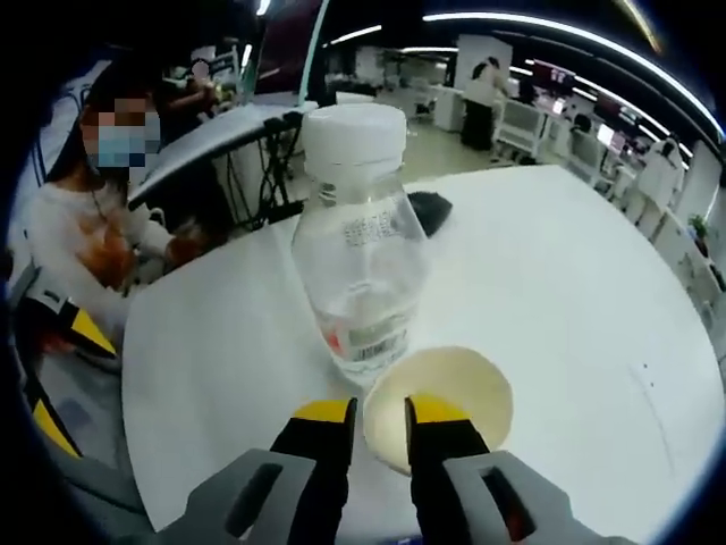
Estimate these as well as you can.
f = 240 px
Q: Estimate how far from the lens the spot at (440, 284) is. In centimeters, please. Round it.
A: Maybe 25 cm.
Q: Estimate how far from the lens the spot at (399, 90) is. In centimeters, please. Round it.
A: Maybe 325 cm.
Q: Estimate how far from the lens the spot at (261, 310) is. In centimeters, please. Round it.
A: Maybe 23 cm.
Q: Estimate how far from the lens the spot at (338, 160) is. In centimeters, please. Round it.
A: Maybe 6 cm.
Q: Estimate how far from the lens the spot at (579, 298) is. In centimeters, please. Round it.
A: Maybe 23 cm.
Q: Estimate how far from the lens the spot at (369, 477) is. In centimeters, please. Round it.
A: Maybe 13 cm.
